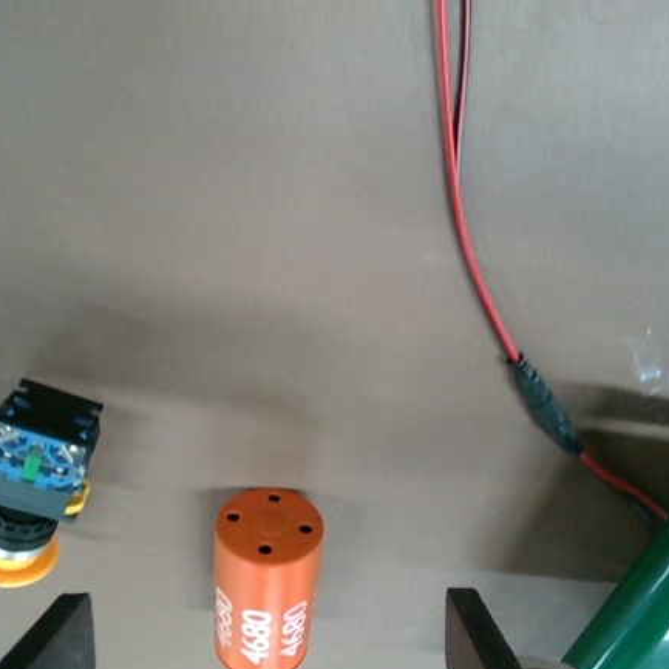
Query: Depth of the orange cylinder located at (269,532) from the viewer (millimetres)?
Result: It's 246 millimetres away.
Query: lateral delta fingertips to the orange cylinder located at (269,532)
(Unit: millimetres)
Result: 7 millimetres left, approximately.
